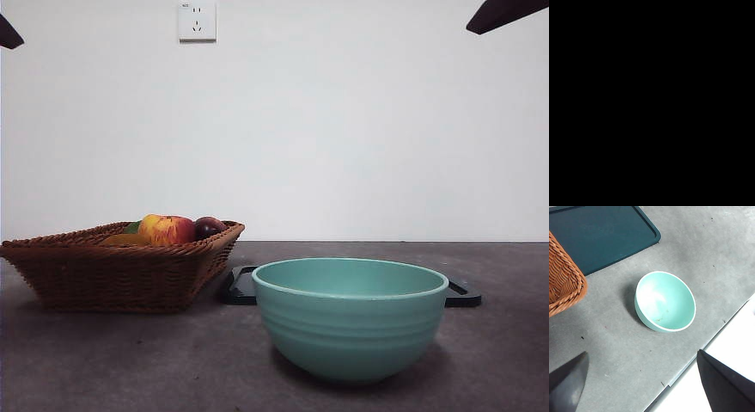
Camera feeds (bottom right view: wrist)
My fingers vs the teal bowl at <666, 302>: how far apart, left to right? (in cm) It's 4.6 centimeters to the right.
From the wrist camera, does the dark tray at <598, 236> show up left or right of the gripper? The answer is left.
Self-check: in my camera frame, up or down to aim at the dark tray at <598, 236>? Needs to go up.
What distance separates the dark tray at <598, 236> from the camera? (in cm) Close to 41.6 centimeters.
